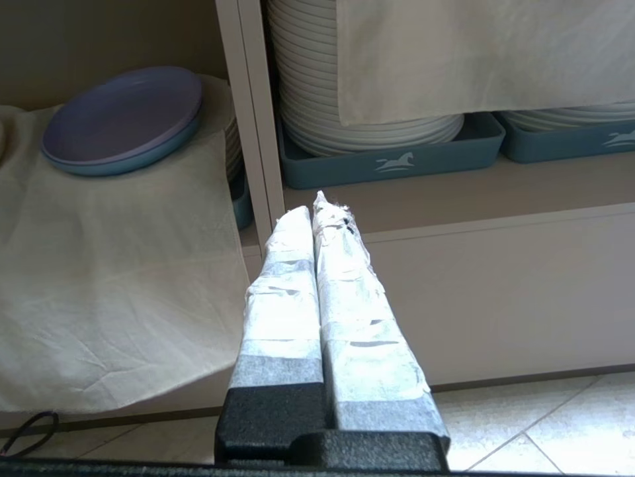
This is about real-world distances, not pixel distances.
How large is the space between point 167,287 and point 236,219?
108 mm

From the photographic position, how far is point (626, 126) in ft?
1.678

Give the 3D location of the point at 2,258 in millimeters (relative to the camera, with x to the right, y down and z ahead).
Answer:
(-332, 21, 414)

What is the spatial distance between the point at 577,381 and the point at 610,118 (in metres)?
0.438

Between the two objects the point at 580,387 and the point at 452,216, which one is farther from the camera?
the point at 580,387

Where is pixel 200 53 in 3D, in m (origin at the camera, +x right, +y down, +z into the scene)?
(-0.173, -0.272, 0.609)

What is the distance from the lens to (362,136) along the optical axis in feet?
1.549

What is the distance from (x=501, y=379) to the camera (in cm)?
69.8

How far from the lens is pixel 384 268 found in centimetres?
48.3

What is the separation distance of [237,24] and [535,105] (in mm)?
343

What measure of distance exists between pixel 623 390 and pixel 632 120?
1.449 ft

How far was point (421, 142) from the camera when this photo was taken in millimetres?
490

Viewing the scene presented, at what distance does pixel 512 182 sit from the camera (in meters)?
0.499

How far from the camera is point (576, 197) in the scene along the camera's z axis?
0.479 meters

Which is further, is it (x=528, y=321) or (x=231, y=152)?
(x=528, y=321)

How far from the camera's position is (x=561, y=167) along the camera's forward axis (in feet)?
1.693

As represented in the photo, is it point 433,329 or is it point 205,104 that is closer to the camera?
point 205,104
